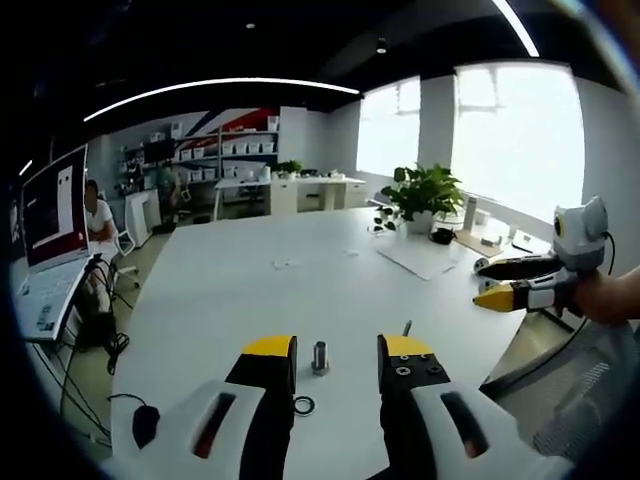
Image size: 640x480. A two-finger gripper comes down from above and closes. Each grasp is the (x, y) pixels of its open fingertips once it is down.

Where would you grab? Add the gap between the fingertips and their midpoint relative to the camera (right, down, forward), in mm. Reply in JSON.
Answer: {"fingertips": [[309, 354], [330, 359]], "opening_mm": 34, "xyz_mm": [-22, 181, 302]}

